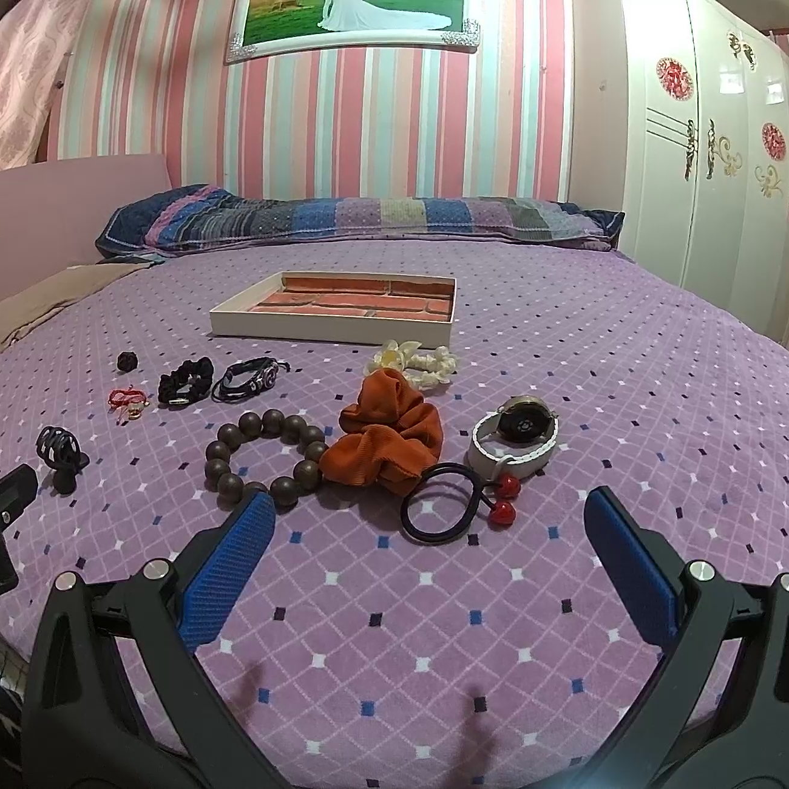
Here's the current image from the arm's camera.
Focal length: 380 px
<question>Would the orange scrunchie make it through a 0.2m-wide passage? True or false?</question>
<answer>True.</answer>
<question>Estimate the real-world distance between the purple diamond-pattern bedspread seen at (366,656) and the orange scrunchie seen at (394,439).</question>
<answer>0.124m.</answer>
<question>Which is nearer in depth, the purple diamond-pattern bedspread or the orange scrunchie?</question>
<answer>The purple diamond-pattern bedspread.</answer>
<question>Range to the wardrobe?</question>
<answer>1.319m.</answer>
